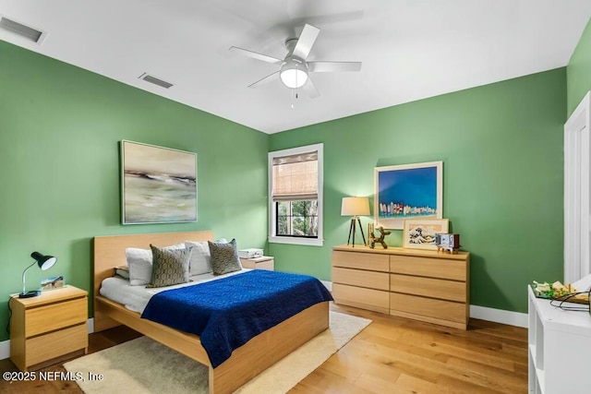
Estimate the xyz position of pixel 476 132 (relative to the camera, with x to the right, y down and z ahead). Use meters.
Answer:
(2.16, -0.78, 3.45)

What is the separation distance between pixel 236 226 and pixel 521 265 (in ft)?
12.4

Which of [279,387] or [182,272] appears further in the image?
[182,272]

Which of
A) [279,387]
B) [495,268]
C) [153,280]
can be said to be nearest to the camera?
[279,387]

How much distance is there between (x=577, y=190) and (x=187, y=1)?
381 centimetres

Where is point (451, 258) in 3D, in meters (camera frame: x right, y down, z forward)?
(1.71, 0.68, 3.16)

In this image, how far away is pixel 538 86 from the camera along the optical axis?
3.10 metres

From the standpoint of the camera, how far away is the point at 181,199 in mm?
3869

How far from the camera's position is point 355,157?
4.38m

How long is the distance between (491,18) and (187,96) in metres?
3.31

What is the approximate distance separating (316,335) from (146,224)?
2.37 m

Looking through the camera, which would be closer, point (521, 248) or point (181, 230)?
point (521, 248)

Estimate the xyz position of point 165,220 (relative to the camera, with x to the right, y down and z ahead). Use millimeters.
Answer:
(-1661, 307, 3686)

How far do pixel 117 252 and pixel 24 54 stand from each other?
81.8 inches

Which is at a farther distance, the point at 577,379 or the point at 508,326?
the point at 508,326

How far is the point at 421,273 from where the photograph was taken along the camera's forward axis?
3.35 m

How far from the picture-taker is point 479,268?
11.2 feet

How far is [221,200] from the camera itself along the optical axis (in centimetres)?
447

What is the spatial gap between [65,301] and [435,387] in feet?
10.1

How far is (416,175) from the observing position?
12.5 feet

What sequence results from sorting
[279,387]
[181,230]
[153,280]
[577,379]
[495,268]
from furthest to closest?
[181,230], [495,268], [153,280], [279,387], [577,379]

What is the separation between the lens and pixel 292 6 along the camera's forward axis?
2.15 metres

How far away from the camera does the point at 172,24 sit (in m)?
2.36
